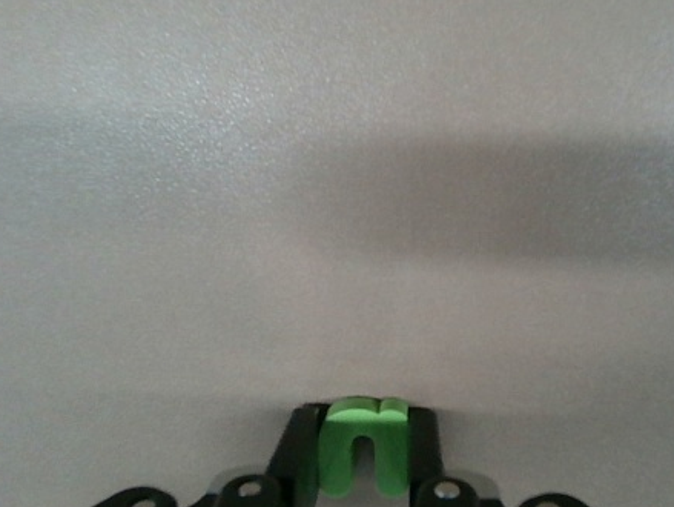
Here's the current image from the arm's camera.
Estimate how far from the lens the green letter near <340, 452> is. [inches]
6.1 inches
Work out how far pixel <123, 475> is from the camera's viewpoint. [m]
0.173 metres
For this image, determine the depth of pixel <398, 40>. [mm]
142 millimetres
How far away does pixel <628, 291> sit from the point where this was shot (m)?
0.144 metres
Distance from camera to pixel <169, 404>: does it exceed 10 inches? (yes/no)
No
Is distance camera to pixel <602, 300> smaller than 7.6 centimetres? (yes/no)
No
